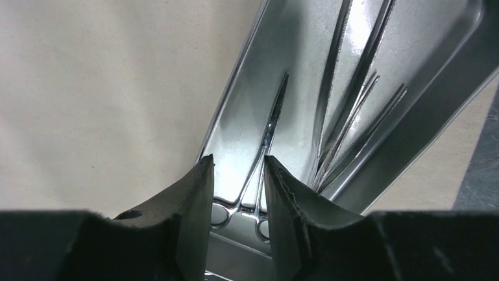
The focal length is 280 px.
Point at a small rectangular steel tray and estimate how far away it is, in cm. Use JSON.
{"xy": [377, 47], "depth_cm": 12.8}
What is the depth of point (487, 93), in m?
0.131
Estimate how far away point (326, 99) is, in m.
0.144
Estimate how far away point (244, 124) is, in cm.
15.8
